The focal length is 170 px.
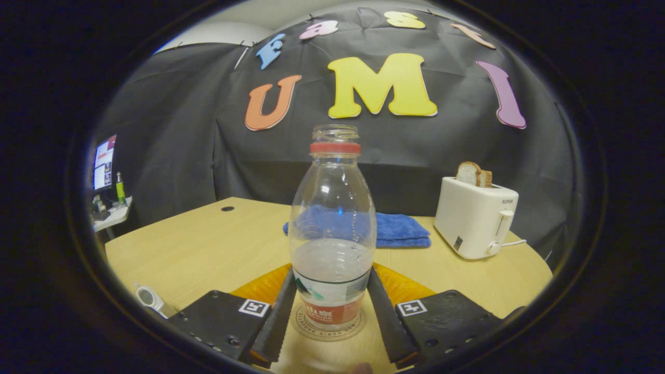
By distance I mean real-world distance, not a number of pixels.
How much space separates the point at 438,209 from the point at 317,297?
0.43 metres

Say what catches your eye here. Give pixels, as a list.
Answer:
- coaster (328, 328)

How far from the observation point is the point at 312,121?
22.01 inches

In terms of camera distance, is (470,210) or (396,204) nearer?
(470,210)

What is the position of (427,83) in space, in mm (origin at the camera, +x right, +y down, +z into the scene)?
(297, -389, 357)

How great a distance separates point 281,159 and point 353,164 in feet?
1.94

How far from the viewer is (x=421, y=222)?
0.45m

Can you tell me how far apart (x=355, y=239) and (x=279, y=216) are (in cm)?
47.4

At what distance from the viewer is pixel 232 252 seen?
29.0 centimetres

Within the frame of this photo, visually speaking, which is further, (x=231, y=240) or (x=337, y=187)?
(x=231, y=240)

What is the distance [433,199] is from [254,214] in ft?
1.95

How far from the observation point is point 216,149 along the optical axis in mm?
850

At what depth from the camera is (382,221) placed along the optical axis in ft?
1.37

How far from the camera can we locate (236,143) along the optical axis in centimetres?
74.8

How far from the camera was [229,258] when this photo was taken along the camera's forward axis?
0.26 m

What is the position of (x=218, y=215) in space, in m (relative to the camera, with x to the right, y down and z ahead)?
(-0.419, 0.101, 0.498)

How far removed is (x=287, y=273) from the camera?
109mm

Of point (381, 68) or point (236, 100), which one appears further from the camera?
point (236, 100)
